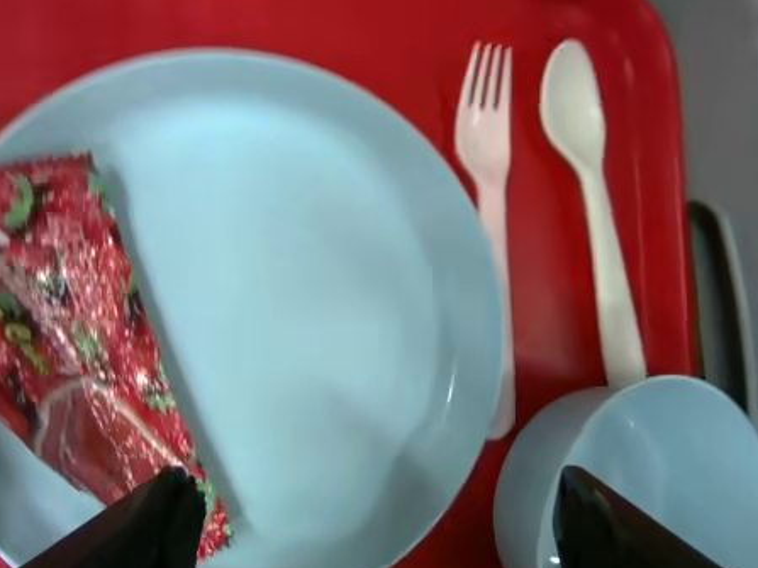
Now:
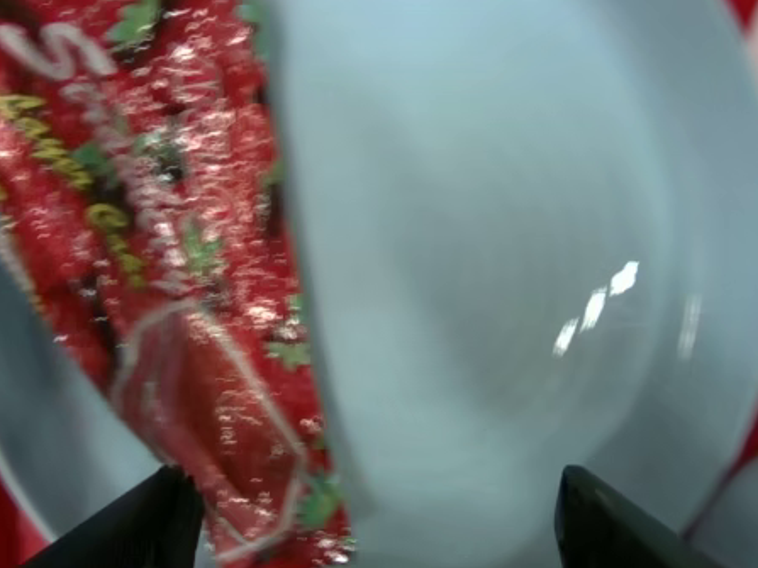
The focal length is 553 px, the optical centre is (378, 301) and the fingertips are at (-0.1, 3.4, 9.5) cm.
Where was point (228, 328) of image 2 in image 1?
[115, 392]
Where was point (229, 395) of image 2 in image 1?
[123, 437]
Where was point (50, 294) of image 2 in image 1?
out of view
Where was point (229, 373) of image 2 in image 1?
[120, 422]
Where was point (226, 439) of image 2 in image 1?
[124, 468]
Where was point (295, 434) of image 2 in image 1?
[175, 457]
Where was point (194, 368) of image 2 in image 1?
[94, 422]
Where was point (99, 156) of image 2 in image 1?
[8, 296]
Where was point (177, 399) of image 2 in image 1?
[84, 444]
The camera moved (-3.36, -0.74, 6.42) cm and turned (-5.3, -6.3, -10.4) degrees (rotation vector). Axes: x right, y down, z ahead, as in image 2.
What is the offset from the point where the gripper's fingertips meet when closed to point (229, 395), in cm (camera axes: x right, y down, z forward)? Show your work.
Same point in image 1: (123, 437)
Lens distortion: small
Without the rotation = (123, 437) rotated by (5.3, 6.3, 10.4) degrees = (182, 339)
Shift in y = 339 - 395 = -56 px
Pixels from centre = 339 - 301 = 38 px
Depth = (focal length · move down - pixels from centre · move ahead) / shift = (553 · (-0.74) - 38 · 6.42) / (-56) = (-409.22 - 243.96) / (-56) = -653.18 / (-56) = 11.7 cm
Right of the camera = (x - centre x) · depth / focal length = (229 - 378) · 11.7 / 553 = -3.2 cm
Down from the camera = (y - centre y) · depth / focal length = (395 - 301) · 11.7 / 553 = 2.0 cm
From the fingertips = (right, down, depth) - fingertips = (-3.2, 2.0, 11.7) - (-0.1, 3.4, 9.5) = (-3.1, -1.4, 2.2) cm
Between the fingers? no
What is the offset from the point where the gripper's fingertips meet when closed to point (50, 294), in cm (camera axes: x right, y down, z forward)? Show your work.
Same point in image 1: out of view, so can't triangulate
Depth by eye ≈ 9.6 cm
Right of the camera = (x - centre x) · depth / focal length = (50 - 378) · 9.6 / 553 = -5.7 cm
Down from the camera = (y - centre y) · depth / focal length = (294 - 301) · 9.6 / 553 = -0.1 cm
From the fingertips = (right, down, depth) - fingertips = (-5.7, -0.1, 9.6) - (-0.1, 3.4, 9.5) = (-5.6, -3.5, 0.1) cm
Between the fingers? no
